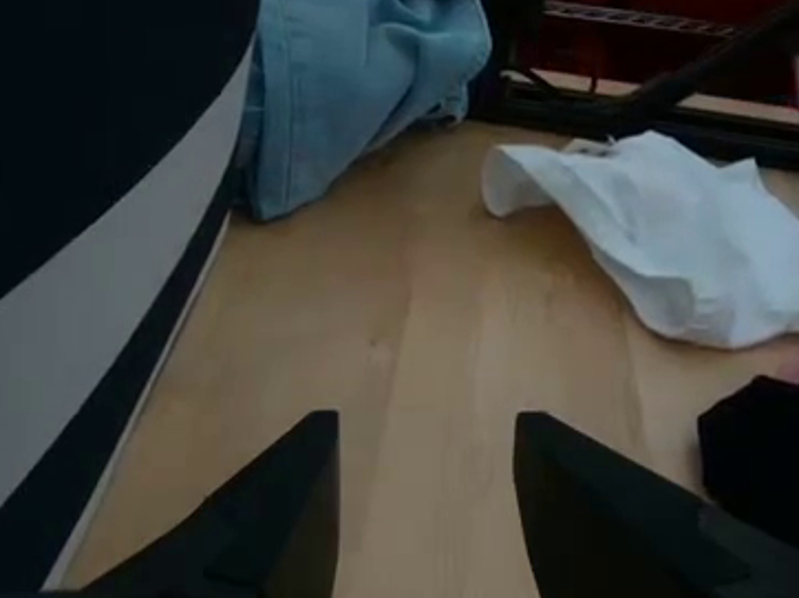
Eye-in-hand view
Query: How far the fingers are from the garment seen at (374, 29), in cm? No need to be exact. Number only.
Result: 44
